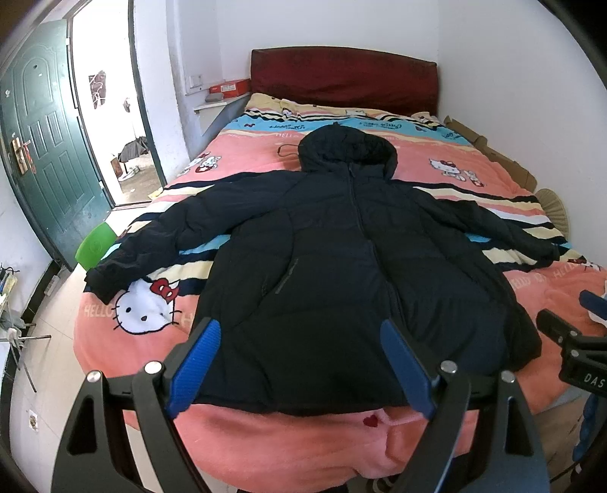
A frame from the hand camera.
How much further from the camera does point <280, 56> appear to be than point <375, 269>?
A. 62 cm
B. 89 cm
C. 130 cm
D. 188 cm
B
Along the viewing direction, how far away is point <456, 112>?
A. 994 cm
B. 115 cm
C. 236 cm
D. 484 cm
B
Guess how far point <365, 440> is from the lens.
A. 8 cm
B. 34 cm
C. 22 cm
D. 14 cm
C
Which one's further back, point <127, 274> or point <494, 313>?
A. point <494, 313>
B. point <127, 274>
B
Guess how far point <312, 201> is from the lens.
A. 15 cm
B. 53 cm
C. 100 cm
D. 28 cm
B
